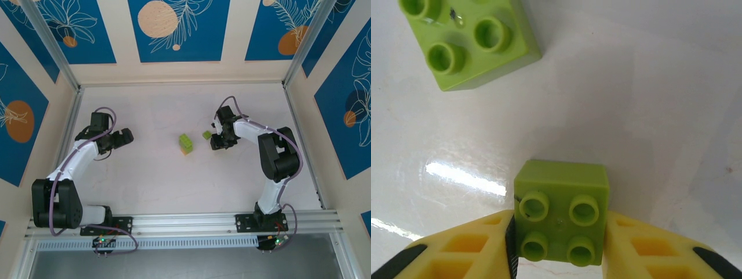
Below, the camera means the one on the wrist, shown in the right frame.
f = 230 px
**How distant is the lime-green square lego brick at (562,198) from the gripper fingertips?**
2 centimetres

